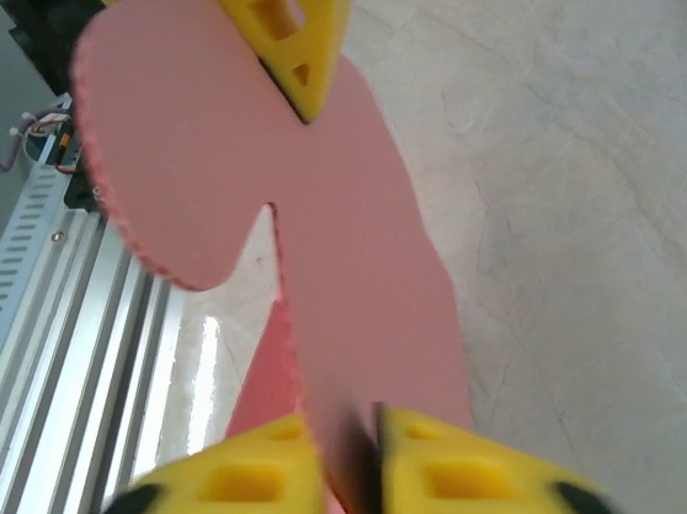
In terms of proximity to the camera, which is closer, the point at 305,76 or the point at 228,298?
the point at 305,76

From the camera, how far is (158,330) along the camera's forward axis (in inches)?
13.83

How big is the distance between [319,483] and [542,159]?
1.298ft

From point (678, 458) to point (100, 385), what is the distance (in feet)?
1.213

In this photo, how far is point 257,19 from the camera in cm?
10.2

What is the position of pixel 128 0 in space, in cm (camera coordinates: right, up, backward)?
(-3.3, 3.9, -7.3)

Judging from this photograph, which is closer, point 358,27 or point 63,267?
point 63,267

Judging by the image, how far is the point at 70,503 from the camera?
0.970ft

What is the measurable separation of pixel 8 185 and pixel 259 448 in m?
0.473

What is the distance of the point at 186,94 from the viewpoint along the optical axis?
0.263ft

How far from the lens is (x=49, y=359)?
346 mm

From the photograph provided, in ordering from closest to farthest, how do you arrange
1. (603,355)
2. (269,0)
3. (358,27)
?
(269,0), (603,355), (358,27)

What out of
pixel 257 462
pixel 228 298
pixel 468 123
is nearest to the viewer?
pixel 257 462

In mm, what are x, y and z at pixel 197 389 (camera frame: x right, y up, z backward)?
(-98, -89, -326)

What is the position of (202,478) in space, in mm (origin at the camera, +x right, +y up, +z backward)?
(-19, -31, -67)

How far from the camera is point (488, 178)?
0.398m

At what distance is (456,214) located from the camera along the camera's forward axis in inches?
15.06

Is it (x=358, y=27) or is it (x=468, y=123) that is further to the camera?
(x=358, y=27)

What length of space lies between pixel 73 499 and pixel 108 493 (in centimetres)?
2.2

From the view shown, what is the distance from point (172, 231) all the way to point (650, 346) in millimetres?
344

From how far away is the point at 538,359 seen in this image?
318 millimetres

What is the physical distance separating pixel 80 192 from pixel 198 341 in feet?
0.579

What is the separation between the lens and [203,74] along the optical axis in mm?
87
